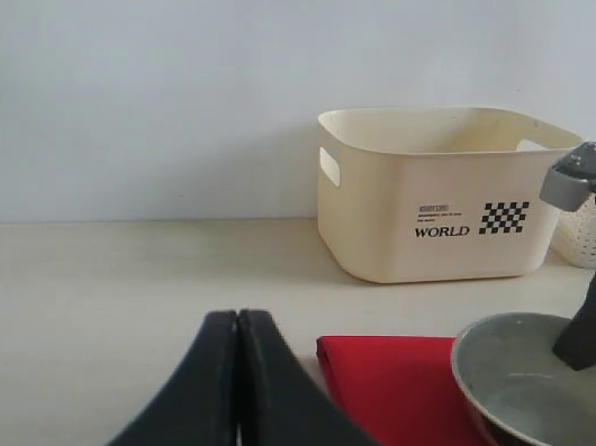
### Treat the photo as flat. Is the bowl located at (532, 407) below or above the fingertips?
below

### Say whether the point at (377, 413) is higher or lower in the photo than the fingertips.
lower

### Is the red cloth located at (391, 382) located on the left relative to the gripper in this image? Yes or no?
no

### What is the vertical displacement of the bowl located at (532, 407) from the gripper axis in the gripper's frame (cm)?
down: 20.1

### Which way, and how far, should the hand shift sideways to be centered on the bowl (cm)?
right: 20.8

